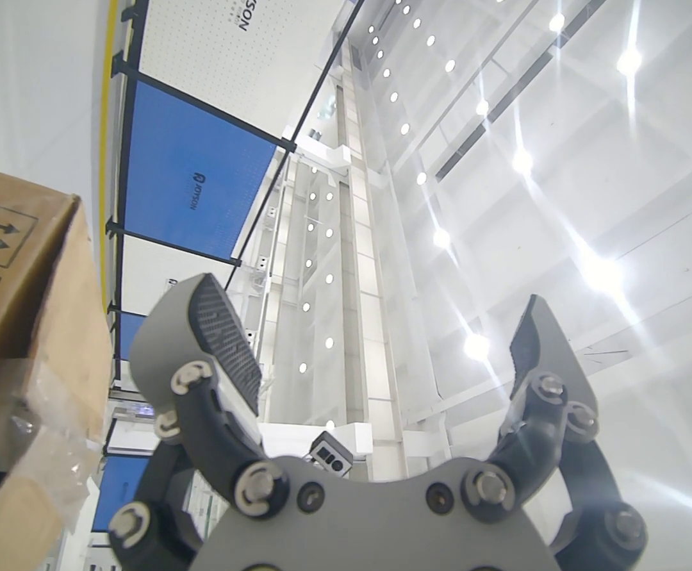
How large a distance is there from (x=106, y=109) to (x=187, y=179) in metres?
0.666

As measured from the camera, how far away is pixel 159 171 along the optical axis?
98.10 inches

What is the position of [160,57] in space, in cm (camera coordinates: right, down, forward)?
(-114.4, -139.4, 187.0)

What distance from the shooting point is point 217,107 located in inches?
83.27

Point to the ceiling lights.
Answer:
(522, 161)

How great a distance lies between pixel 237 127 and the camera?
87.76 inches

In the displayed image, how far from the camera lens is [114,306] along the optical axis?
3863 mm

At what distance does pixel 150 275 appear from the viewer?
3.439 m

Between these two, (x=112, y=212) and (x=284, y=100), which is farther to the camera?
(x=112, y=212)

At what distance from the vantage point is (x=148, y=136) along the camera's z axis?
2271 millimetres

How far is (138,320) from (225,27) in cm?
362.7

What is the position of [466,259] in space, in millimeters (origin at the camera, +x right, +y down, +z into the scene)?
(3154, -674, 7763)

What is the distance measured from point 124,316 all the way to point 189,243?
1764mm

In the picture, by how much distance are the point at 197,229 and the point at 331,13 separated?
6.886 ft

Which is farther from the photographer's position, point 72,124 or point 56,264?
point 72,124

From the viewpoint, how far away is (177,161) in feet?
7.951

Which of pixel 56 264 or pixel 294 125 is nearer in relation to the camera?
pixel 56 264

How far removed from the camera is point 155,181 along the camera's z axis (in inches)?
100.91
